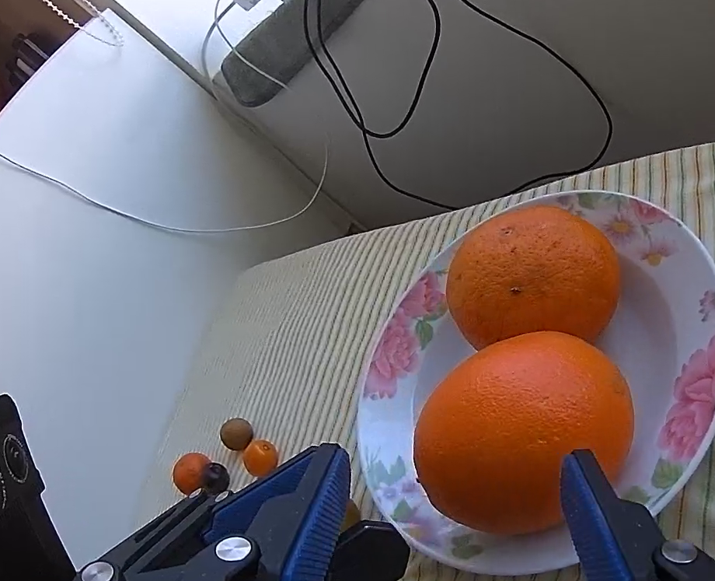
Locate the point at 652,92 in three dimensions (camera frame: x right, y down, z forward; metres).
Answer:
(0.260, -0.193, 0.355)

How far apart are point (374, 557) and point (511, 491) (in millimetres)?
48

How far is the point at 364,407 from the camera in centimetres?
23.5

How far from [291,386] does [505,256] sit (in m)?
0.232

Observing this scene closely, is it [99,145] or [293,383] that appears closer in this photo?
[293,383]

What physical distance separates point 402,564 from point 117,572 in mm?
69

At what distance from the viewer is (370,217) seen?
70.9 cm

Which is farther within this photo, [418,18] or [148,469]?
[148,469]

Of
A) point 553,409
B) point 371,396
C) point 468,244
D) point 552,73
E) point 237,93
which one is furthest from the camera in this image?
point 237,93

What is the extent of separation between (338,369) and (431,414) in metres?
0.183

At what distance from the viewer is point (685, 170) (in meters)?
0.205

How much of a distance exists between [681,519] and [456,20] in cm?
42.2

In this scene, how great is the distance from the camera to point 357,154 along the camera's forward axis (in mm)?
602

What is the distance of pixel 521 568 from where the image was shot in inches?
5.17

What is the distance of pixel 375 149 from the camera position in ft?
1.899

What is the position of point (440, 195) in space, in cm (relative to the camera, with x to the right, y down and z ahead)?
(10.4, -12.4, 60.7)

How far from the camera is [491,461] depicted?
0.420ft

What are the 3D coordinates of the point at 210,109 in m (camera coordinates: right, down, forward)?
(-0.210, -0.249, 0.610)

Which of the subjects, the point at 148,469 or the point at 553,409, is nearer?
the point at 553,409

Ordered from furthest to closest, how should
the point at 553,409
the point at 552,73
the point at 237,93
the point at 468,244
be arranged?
the point at 237,93, the point at 552,73, the point at 468,244, the point at 553,409

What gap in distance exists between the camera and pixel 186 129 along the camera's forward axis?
587mm

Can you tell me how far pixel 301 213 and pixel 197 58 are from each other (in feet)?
0.907

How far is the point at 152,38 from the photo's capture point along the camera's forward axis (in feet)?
1.804
